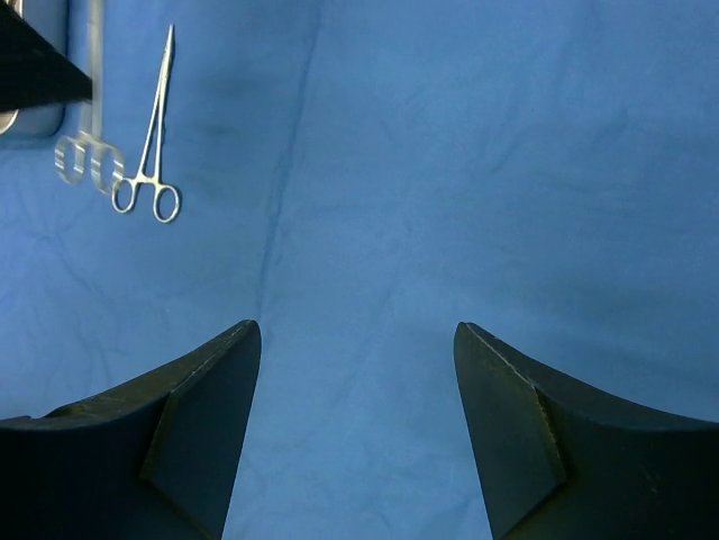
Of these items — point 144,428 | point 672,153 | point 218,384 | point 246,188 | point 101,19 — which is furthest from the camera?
point 101,19

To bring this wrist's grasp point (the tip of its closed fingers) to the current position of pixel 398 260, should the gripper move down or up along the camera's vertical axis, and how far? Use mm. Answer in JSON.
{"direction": "up", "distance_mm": 24}

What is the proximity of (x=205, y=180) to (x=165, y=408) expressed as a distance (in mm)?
302

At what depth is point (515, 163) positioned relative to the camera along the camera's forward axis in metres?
0.270

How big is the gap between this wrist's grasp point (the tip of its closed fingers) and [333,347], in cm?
17.3

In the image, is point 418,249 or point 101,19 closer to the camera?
point 418,249

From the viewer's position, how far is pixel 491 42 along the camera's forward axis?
0.273m

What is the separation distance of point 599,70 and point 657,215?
8.9 cm

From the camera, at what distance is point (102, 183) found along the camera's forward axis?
39.3 centimetres

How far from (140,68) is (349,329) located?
11.29 inches

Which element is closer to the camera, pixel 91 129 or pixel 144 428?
pixel 144 428

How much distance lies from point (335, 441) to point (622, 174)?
254 millimetres

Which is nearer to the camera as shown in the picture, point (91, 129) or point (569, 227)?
point (569, 227)

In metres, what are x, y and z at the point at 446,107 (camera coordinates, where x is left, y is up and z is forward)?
(-0.058, 0.104, 0.284)

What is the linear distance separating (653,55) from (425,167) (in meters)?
0.139

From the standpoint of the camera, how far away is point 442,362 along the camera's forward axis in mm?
289

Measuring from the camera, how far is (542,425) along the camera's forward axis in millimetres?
77

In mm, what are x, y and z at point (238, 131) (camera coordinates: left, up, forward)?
(91, 106, 341)

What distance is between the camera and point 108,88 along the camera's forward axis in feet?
1.275

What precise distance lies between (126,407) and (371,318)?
236 mm

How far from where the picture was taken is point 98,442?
61 millimetres

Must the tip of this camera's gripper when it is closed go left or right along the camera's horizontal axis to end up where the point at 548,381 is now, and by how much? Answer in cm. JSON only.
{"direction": "right", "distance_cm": 4.2}

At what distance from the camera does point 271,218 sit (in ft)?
1.090

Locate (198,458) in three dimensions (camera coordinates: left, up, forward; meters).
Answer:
(0.035, -0.041, 0.096)

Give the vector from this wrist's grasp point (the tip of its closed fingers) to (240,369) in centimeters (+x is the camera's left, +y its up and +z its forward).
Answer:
(3.1, -1.0, -2.2)

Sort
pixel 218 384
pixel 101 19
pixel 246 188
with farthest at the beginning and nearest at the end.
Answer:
pixel 101 19 > pixel 246 188 > pixel 218 384

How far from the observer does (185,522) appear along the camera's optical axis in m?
0.089
